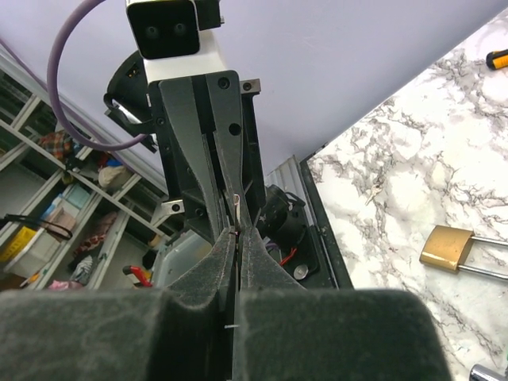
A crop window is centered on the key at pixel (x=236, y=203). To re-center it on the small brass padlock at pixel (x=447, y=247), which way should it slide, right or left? right
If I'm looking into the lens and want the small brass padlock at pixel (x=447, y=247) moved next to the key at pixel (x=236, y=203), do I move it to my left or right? right
